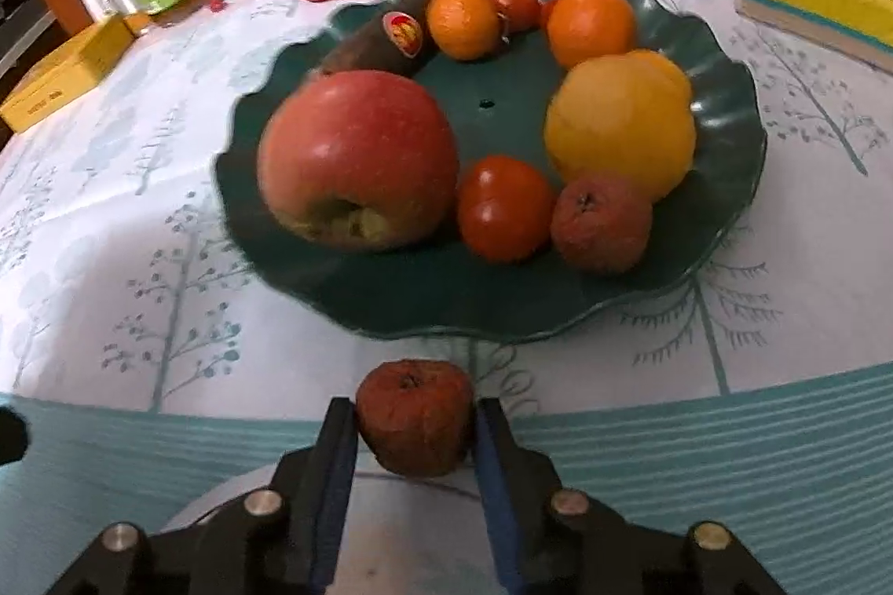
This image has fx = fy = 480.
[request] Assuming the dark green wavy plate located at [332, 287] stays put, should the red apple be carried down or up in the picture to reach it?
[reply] down
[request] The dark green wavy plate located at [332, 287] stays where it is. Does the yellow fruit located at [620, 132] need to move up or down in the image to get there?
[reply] down
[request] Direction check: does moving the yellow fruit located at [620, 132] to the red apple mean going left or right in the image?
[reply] left
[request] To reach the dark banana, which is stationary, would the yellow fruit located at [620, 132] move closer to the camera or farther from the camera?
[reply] farther
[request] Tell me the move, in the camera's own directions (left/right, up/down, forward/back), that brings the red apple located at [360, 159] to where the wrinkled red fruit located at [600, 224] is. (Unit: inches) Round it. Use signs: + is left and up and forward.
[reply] (-3, -1, 0)
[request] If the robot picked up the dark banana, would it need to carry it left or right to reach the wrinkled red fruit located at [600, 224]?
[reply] right
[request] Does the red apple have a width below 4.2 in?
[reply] Yes
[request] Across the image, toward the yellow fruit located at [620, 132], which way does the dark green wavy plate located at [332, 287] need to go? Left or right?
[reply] right
